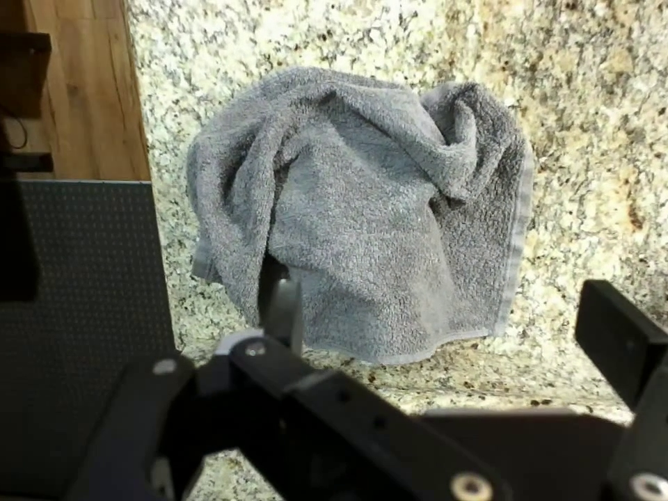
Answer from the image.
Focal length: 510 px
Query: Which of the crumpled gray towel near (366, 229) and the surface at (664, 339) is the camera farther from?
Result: crumpled gray towel near (366, 229)
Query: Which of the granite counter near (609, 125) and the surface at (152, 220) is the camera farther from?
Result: surface at (152, 220)
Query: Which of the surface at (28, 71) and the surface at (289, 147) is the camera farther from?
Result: surface at (28, 71)
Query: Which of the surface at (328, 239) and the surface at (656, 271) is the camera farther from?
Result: surface at (656, 271)
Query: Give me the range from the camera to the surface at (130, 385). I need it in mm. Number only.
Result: 102
